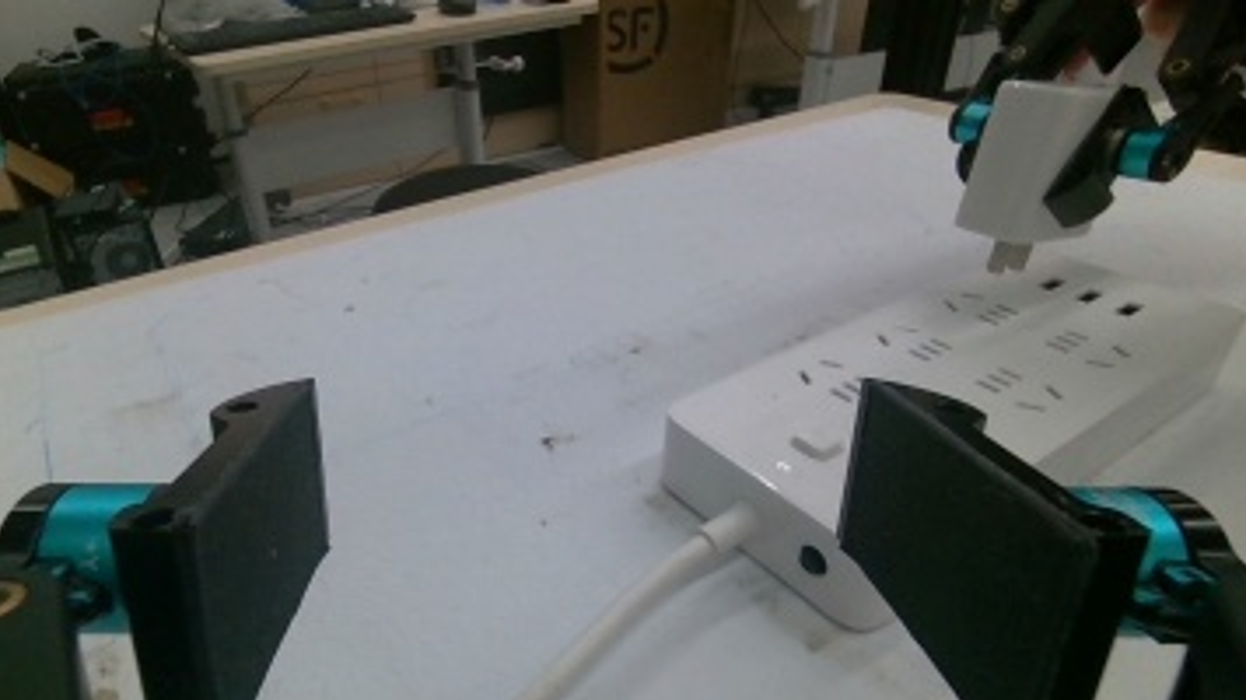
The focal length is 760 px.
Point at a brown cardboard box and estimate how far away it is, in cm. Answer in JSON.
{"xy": [645, 50], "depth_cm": 254.2}
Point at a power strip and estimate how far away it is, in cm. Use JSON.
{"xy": [1076, 351], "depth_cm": 26.4}
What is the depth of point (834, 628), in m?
0.21
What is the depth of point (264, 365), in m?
0.35
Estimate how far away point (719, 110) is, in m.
2.79
